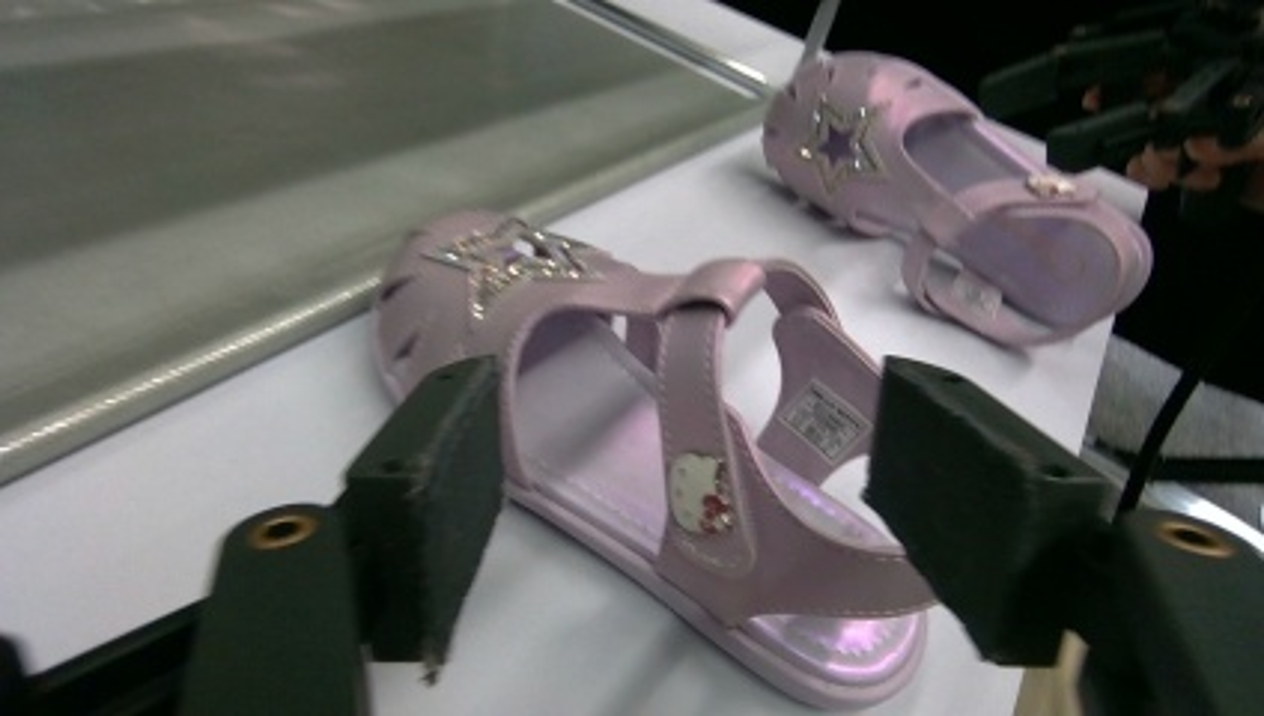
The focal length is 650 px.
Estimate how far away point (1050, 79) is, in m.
0.349
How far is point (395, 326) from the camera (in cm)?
17.3
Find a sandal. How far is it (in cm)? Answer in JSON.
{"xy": [696, 502], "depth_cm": 13.0}
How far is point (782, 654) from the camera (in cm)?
14.9
